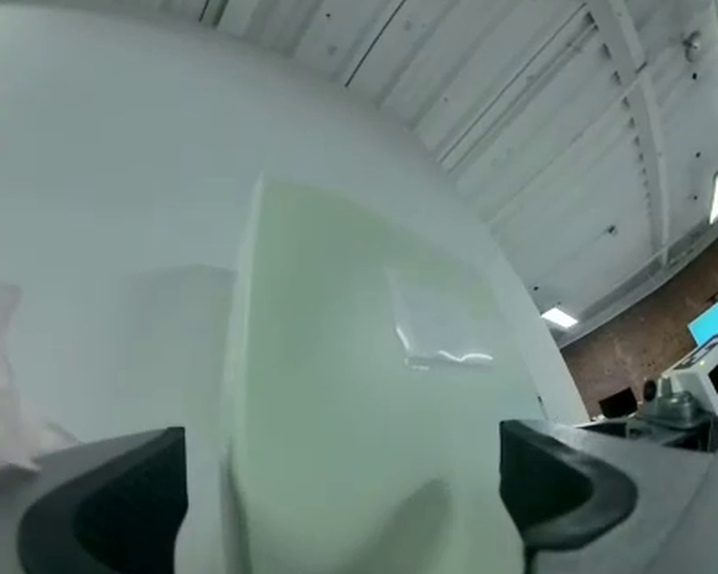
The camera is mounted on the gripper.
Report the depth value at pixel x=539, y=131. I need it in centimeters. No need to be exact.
155 cm
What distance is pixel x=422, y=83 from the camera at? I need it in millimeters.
1255 mm
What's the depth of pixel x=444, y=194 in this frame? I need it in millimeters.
801 mm
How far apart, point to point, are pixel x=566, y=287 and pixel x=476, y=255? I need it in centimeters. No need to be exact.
393 cm
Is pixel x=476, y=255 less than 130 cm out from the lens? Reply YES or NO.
YES
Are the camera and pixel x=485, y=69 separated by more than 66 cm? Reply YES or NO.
YES
